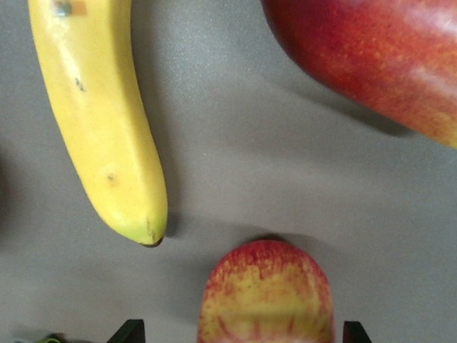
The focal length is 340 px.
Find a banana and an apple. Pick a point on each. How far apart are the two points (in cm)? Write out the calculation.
Banana: at (101, 122), depth: about 13.9 cm
Apple: at (266, 335), depth: about 13.6 cm
Difference across the image: about 11.1 cm
Depth difference = 13.9 - 13.6 = 0.3 cm
Straight-line distance = sqrt(difference across the image^2 + depth difference^2) = sqrt(11.1^2 + 0.3^2) = 11.1 cm
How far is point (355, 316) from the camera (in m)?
0.210
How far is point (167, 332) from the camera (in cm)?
21.8
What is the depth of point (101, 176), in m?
0.147
